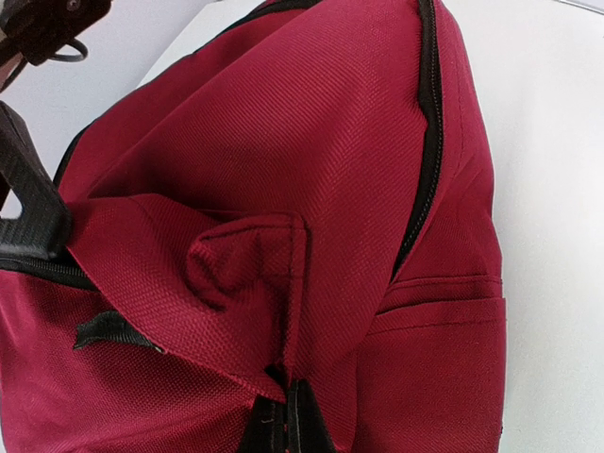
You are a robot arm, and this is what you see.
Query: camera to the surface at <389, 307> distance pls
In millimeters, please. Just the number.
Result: 138
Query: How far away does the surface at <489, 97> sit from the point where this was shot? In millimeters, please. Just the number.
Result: 238
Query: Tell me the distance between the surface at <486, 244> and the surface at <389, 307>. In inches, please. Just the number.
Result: 2.4
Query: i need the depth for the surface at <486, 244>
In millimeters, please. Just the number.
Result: 145
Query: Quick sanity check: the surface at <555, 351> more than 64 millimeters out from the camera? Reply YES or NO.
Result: YES
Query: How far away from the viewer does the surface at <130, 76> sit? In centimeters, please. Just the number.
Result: 54.2
